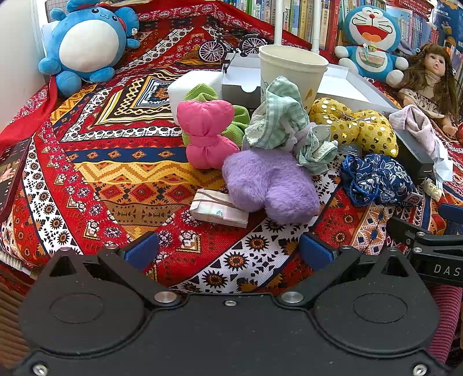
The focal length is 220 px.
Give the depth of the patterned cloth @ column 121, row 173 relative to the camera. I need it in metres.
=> 0.197 m.
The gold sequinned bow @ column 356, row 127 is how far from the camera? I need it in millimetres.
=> I'd estimate 201 mm.
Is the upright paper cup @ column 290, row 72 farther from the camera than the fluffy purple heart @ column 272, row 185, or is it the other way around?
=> The upright paper cup, by depth.
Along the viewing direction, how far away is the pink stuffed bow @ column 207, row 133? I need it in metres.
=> Roughly 0.168 m.
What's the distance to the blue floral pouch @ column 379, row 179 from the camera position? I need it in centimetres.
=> The depth is 16.3 cm.
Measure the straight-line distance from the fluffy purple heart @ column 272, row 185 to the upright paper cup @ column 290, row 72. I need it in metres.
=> About 0.112 m.
